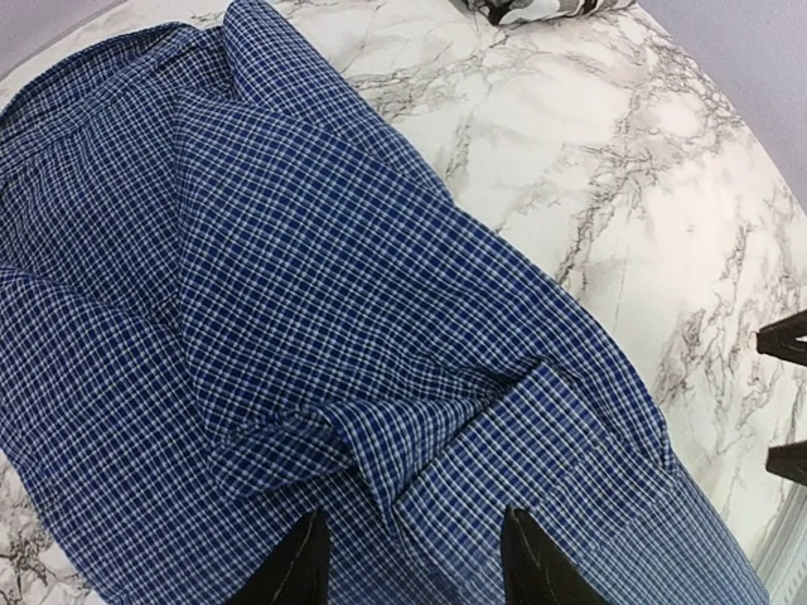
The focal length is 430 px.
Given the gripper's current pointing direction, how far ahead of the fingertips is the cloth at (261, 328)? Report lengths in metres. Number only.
0.098
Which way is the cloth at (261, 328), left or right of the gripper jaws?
left
